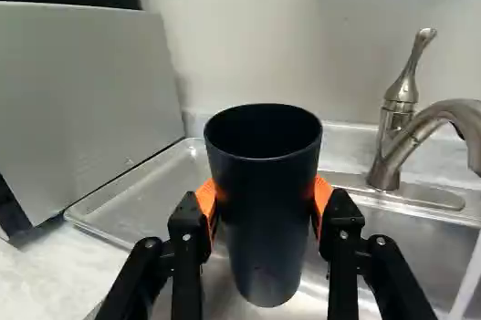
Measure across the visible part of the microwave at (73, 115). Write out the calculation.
Real size ≈ 30.5 cm
Edge pixels: (73, 5), (73, 201)
Size in pixels = 201 - 5 = 196 px
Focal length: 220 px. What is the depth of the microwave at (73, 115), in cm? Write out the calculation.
Depth = focal length · real size / size in pixels = 220 · 30.5 / 196 = 34.2 cm
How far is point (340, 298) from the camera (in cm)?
9.2
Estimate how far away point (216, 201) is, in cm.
15.3
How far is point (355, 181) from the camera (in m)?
0.424
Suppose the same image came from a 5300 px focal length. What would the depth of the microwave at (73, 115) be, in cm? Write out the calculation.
Depth = focal length · real size / size in pixels = 5300 · 30.5 / 196 = 824.7 cm
